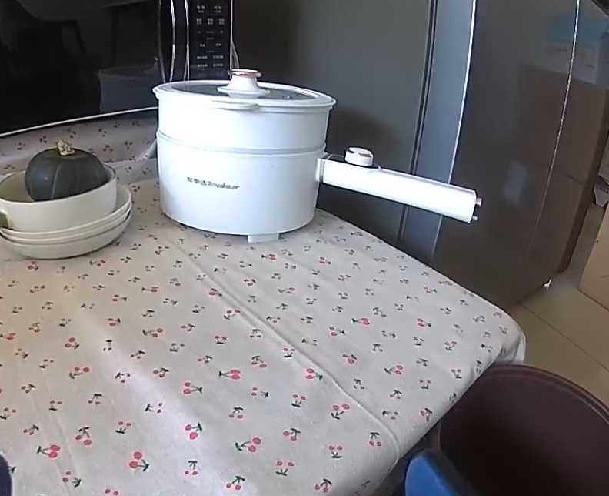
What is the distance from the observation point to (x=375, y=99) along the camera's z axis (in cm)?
73.3

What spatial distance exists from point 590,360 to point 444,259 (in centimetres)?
58.5

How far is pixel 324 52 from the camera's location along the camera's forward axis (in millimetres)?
792

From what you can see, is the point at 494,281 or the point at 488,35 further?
the point at 494,281

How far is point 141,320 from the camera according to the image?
41.2 centimetres

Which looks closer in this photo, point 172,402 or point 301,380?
point 172,402

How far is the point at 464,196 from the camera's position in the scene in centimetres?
56.1

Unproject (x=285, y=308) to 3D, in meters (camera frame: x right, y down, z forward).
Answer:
(-0.018, 0.059, 0.463)

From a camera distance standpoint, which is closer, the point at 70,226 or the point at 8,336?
the point at 8,336

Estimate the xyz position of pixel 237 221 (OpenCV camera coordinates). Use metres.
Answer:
(-0.081, -0.033, 0.570)

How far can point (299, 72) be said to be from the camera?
2.811ft

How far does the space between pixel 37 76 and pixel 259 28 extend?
503 mm

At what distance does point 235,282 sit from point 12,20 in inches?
17.89

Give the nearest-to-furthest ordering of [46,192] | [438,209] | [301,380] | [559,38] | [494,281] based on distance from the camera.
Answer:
[301,380] → [46,192] → [438,209] → [559,38] → [494,281]

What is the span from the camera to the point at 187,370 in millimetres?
358

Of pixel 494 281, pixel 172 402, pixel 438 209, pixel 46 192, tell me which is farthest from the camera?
pixel 494 281

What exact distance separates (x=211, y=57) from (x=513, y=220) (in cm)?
62.2

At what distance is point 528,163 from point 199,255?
25.52 inches

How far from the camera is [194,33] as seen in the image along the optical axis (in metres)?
0.653

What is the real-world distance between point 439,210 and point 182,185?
0.317 meters

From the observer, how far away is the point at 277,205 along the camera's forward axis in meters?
0.579

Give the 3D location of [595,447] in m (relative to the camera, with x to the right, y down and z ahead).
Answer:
(0.337, 0.197, 0.420)

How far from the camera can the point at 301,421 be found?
32.4 centimetres
